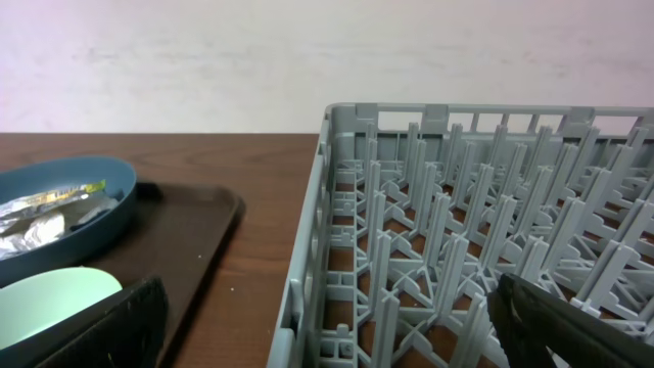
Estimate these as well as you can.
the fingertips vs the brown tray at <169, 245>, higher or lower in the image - Lower
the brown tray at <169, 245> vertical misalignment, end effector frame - Down 14.4 cm
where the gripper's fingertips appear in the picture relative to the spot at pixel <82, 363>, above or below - Above
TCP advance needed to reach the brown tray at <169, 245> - 22.9 cm
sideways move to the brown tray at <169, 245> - Left 17.3 cm
